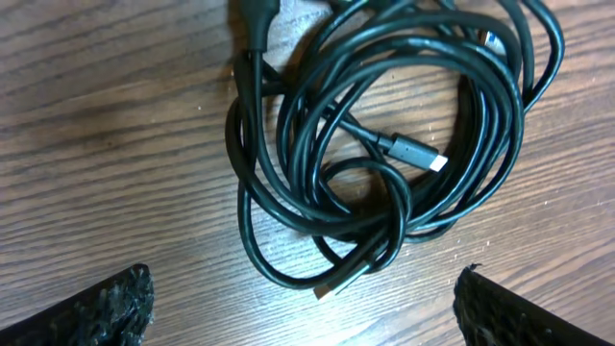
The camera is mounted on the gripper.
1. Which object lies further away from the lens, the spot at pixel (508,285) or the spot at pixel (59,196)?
spot at pixel (508,285)
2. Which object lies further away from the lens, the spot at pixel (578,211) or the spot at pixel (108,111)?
spot at pixel (578,211)
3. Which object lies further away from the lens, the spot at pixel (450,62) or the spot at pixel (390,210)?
spot at pixel (390,210)
